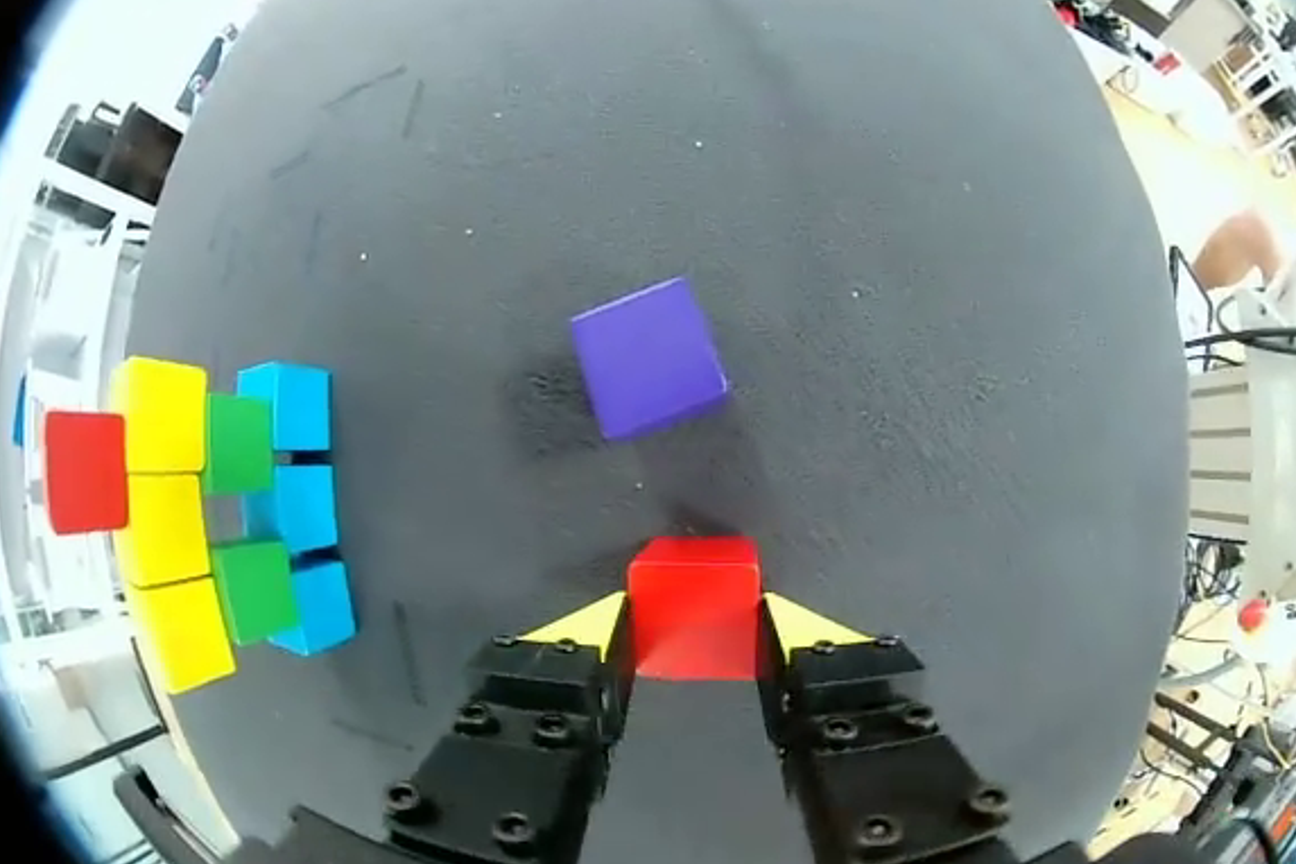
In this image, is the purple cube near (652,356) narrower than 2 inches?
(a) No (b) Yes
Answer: b
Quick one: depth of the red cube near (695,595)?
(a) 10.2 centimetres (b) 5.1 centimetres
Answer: a
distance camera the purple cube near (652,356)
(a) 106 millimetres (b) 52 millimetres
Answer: a
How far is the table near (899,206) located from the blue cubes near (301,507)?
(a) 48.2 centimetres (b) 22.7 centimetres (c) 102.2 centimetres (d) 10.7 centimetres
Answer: b
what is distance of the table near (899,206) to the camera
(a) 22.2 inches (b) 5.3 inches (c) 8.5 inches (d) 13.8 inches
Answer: b
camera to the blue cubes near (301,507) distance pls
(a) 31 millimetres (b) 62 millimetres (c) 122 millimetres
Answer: c
